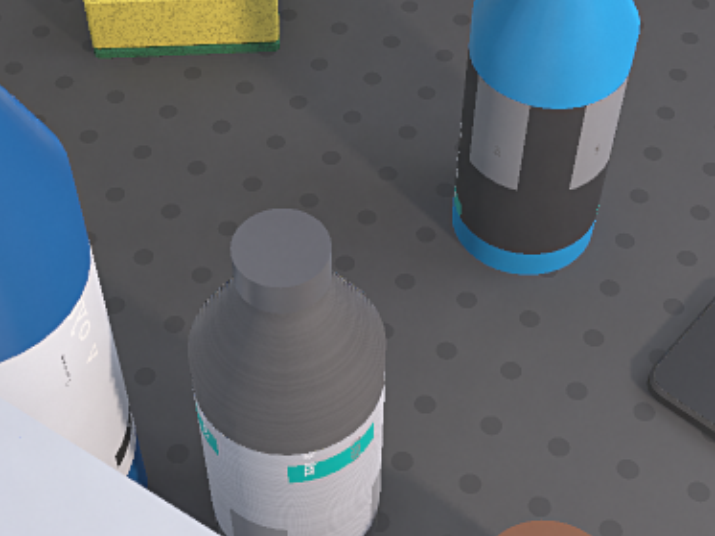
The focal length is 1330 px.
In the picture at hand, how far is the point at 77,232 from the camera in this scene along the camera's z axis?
0.39 m

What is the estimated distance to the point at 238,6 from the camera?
657 mm

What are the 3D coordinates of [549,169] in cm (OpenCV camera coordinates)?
(7.8, -4.0, 54.0)

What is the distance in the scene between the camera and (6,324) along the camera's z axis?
1.236 ft

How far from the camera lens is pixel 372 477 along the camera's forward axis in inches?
18.73

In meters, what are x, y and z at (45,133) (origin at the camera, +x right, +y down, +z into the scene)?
(-0.090, -0.039, 0.380)

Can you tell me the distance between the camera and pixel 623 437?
0.55m

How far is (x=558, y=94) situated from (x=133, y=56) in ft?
0.86

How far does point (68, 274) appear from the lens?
1.276 ft

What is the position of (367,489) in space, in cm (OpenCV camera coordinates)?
(0.3, 7.9, 47.6)

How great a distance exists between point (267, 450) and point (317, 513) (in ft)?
0.16

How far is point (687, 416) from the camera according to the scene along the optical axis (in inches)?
21.55

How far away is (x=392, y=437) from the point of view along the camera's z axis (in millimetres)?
546

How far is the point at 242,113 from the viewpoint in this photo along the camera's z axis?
0.66 meters

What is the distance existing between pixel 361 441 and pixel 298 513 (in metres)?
0.04
